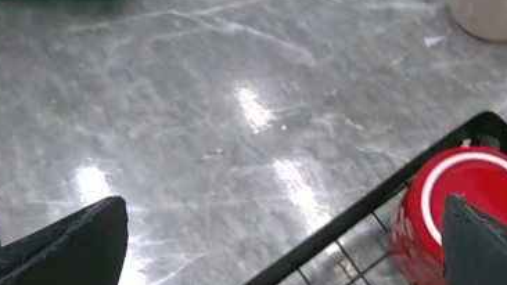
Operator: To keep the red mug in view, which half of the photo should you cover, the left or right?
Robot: left
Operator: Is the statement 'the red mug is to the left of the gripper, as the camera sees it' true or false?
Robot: false
